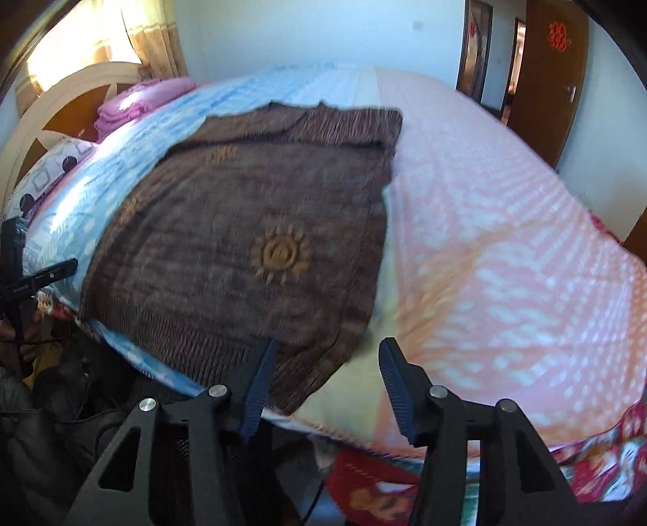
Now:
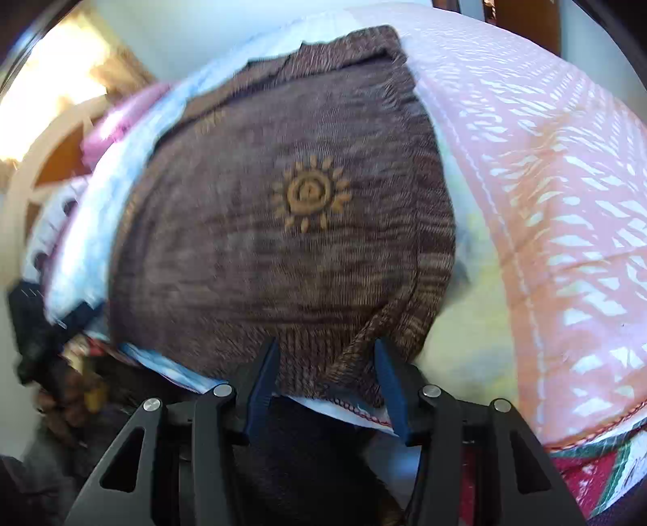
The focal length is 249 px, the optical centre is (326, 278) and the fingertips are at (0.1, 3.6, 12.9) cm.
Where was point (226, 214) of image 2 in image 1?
[215, 248]
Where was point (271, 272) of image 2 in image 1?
[237, 303]
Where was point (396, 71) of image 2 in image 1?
[379, 167]
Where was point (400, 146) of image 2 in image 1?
[356, 236]
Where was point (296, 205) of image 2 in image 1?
[268, 260]
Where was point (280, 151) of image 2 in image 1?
[269, 211]
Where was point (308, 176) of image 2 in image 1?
[283, 240]
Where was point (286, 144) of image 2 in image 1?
[274, 207]
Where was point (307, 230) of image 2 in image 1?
[271, 281]
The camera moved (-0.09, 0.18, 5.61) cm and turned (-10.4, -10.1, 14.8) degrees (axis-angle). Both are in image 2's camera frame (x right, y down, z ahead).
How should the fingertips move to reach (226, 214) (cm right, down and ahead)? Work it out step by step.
Match in image 1: (215, 248)
Lens distortion: too large to triangulate
Depth by eye ≈ 17.1 cm
Right of the camera ≈ -7.5 cm
Down from the camera ≈ -4.8 cm
From the fingertips = (right, down, depth) − fingertips = (-7.5, -4.8, 17.1) − (0.1, 3.6, 12.9) = (-7.6, -8.4, 4.2) cm
Between the fingers? no
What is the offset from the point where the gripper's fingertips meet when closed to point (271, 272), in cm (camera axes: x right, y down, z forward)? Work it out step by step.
Match in image 1: (237, 303)
Lens distortion: too large to triangulate
Depth by eye ≈ 14.6 cm
Right of the camera = (x − centre x) × depth / focal length = (271 − 326) × 14.6 / 249 = -3.2 cm
Down from the camera = (y − centre y) × depth / focal length = (272 − 278) × 14.6 / 249 = -0.4 cm
From the fingertips = (right, down, depth) − fingertips = (-3.2, -0.4, 14.6) − (0.1, 3.6, 12.9) = (-3.3, -4.0, 1.7) cm
Between the fingers? no
